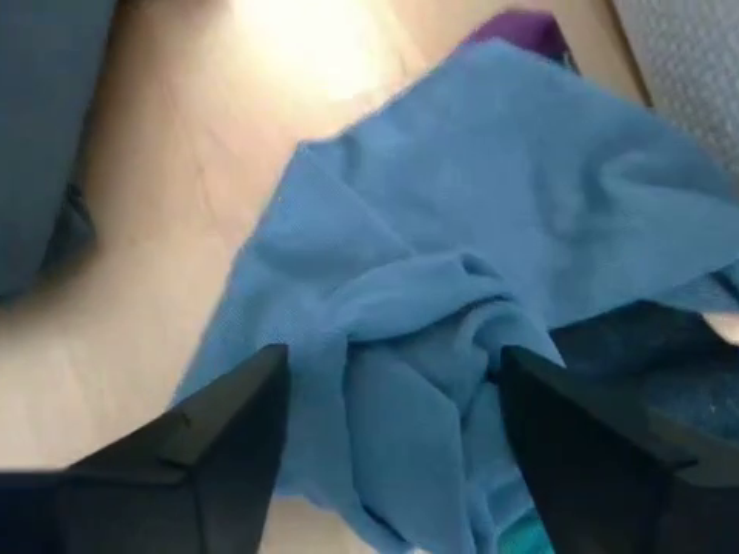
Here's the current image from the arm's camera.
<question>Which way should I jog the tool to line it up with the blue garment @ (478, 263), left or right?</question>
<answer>right</answer>
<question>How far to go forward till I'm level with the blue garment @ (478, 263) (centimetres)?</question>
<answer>1.7</answer>
